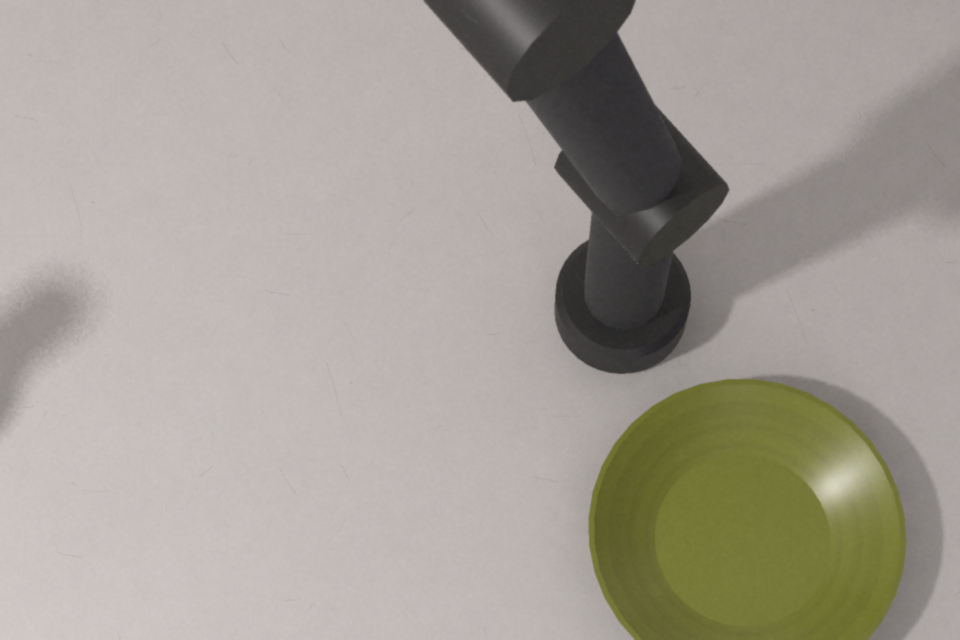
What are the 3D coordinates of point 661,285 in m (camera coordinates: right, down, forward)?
(0.093, -0.018, 1.087)

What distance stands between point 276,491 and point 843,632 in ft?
1.01

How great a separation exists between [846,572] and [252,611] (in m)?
0.31

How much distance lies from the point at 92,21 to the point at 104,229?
0.427 ft

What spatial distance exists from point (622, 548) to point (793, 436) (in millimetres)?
111

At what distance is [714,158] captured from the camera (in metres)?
1.20

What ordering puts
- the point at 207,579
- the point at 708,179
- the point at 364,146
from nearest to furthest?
the point at 708,179, the point at 207,579, the point at 364,146

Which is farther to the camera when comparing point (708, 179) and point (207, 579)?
point (207, 579)

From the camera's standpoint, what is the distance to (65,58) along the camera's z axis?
122.4 centimetres

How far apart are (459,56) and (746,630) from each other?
0.37m

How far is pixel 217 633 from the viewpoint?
3.666ft

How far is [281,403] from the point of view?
115.7cm

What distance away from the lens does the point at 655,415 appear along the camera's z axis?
3.700 feet

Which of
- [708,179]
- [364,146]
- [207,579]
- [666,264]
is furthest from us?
[364,146]

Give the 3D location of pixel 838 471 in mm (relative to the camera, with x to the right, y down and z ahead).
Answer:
(191, 81, 1128)

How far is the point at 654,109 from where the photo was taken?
870mm

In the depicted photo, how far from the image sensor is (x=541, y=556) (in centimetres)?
112.8

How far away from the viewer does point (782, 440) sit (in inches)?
44.77

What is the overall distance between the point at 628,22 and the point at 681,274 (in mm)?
173

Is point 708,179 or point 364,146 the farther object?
point 364,146

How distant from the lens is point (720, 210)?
1.19 meters

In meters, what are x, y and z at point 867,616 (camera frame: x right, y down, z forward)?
(0.200, 0.153, 1.094)
